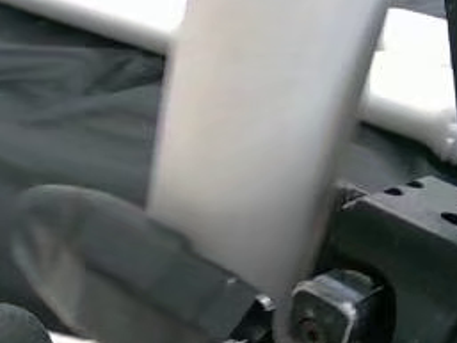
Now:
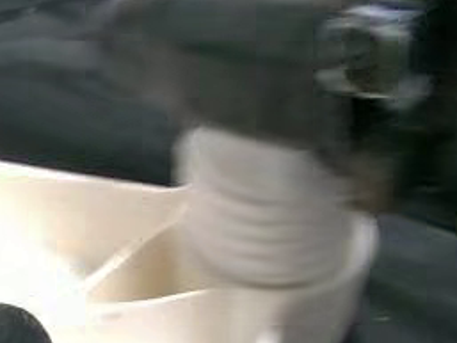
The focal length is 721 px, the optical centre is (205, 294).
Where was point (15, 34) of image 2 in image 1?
out of view
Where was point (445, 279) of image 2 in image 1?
out of view
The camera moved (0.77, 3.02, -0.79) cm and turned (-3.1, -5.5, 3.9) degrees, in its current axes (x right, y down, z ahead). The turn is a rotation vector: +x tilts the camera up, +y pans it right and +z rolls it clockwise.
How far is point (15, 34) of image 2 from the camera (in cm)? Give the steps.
Same point in image 1: out of view, so can't triangulate
Depth ≈ 34.0 cm
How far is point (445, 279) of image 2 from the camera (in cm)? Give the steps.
Same point in image 1: out of view, so can't triangulate
Depth ≈ 23.2 cm
